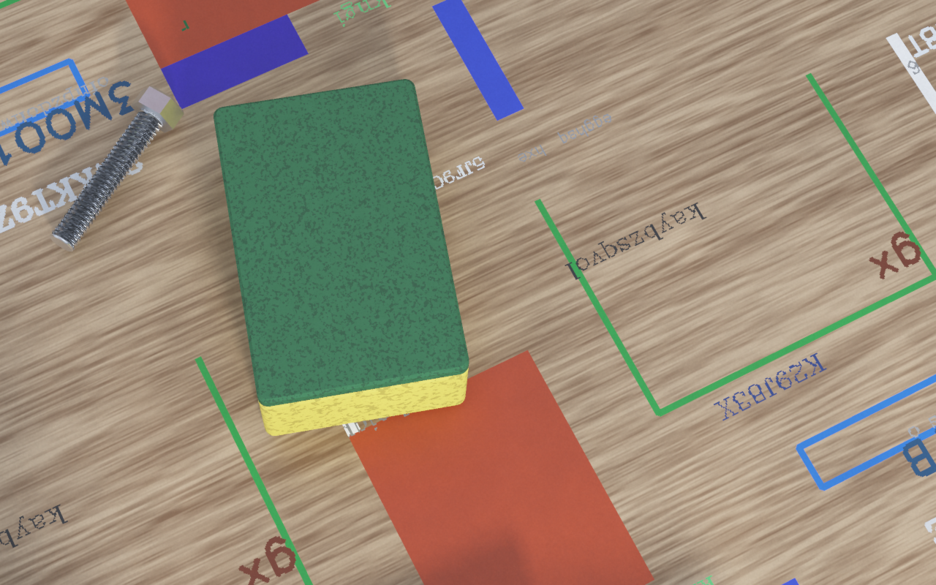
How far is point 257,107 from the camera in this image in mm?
640

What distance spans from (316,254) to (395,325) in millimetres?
36

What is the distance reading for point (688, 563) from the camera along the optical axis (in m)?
0.631

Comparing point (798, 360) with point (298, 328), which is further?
point (798, 360)

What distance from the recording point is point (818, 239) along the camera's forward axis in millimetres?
674

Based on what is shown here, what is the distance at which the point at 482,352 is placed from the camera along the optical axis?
2.149ft

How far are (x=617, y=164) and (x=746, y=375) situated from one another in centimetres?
9.0

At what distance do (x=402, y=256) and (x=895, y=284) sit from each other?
17.8cm

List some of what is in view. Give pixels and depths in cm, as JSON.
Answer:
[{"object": "sponge", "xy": [341, 257], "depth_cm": 62.2}]

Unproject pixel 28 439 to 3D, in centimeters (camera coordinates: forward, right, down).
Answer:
(63.9, -14.8, 4.9)

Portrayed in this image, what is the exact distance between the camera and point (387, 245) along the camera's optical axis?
2.048ft

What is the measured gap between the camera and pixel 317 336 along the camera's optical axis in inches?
24.11

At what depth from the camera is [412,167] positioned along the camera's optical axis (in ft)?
2.081

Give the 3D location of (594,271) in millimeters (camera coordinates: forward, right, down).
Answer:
(667, 45, -7)

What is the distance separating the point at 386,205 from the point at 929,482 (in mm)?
206

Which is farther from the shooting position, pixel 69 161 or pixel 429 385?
pixel 69 161

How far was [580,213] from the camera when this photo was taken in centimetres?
67.4
